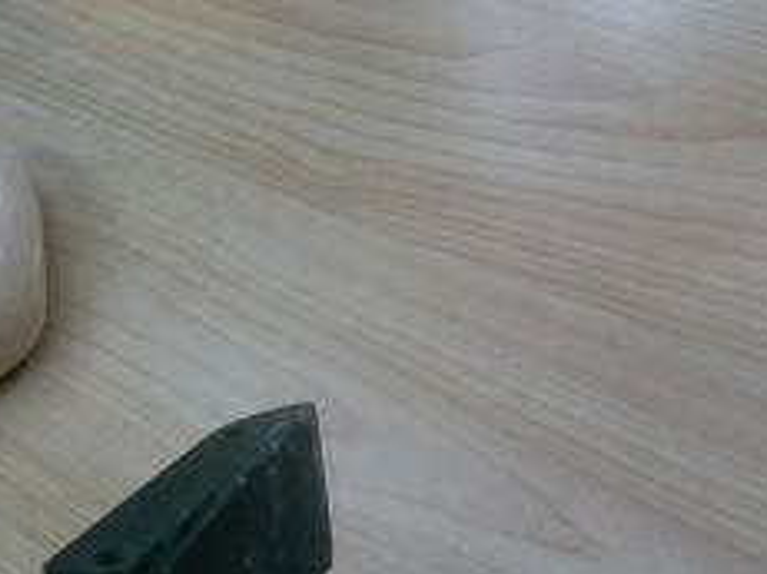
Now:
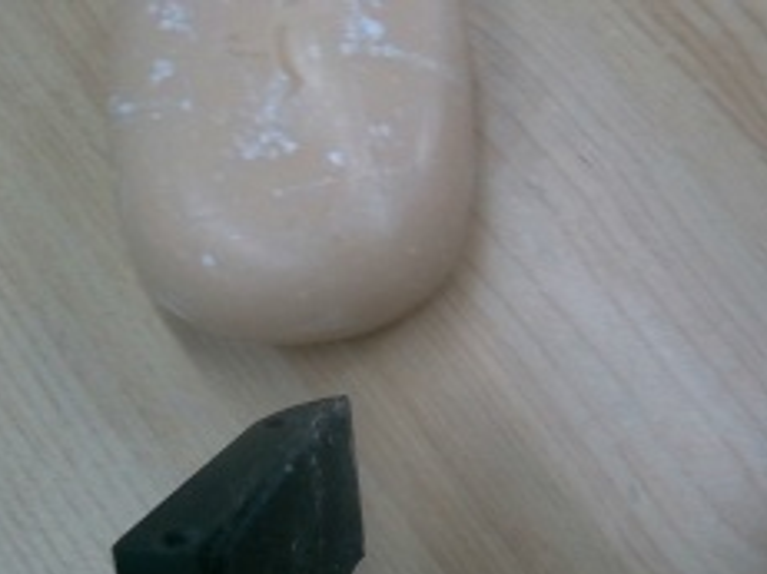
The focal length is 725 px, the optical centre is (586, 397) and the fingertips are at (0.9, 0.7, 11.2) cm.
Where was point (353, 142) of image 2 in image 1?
out of view
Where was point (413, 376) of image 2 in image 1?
[30, 428]
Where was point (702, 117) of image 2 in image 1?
[255, 195]
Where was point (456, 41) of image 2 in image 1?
[13, 174]
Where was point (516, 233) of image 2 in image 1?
[107, 303]
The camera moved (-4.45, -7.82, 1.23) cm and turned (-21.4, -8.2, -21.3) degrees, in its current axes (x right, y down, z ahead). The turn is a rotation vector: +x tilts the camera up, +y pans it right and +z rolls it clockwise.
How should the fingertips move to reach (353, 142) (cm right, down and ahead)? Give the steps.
Same point in image 1: out of view, so can't triangulate
Estimated depth ≈ 10.5 cm
Right of the camera = (x - centre x) * depth / focal length = (353 - 586) * 10.5 / 725 = -3.4 cm
Down from the camera = (y - centre y) * depth / focal length = (142 - 397) * 10.5 / 725 = -3.7 cm
Offset = (right, down, depth) - fingertips = (-3.4, -3.7, 10.5) - (0.9, 0.7, 11.2) = (-4.3, -4.4, -0.7) cm
Would closing now pinch that exact spot? no
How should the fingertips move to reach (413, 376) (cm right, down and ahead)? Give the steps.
Same point in image 1: (30, 428)
Lens distortion: small
Without the rotation = (30, 428) rotated by (21.4, 8.2, 21.3) degrees = (207, -30)
Disparity in y = -30 - 376 = -406 px
Pixels from centre = -30 - 397 = -427 px
Depth = (focal length * move down - pixels from centre * move ahead) / disparity = (725 * (-7.82) - (-427) * 1.23) / (-406) = (-5669.5 - (-525.21)) / (-406) = -5144.29 / (-406) = 12.7 cm
Right of the camera = (x - centre x) * depth / focal length = (413 - 586) * 12.7 / 725 = -3.0 cm
Down from the camera = (y - centre y) * depth / focal length = (376 - 397) * 12.7 / 725 = -0.4 cm
Offset = (right, down, depth) - fingertips = (-3.0, -0.4, 12.7) - (0.9, 0.7, 11.2) = (-3.9, -1.1, 1.5) cm
Would closing now pinch that exact spot? no
